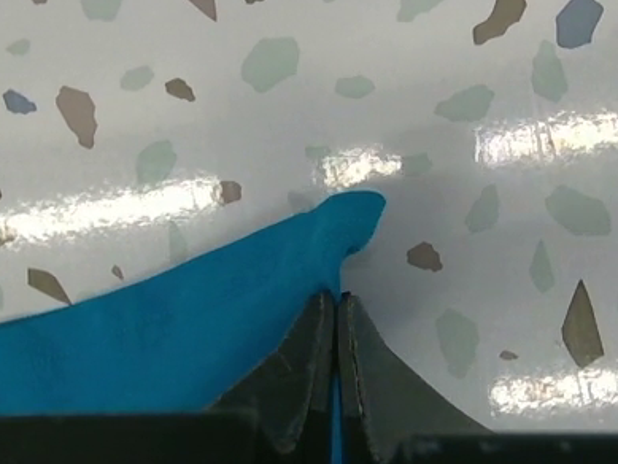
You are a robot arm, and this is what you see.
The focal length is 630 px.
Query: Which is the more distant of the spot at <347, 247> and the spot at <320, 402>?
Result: The spot at <347, 247>
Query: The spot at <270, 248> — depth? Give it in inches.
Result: 7.8 in
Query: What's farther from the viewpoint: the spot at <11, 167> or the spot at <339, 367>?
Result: The spot at <11, 167>
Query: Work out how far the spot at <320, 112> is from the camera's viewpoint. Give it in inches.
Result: 7.6 in
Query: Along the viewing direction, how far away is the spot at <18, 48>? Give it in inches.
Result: 8.2 in
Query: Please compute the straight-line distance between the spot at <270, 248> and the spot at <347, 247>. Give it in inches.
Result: 1.0 in
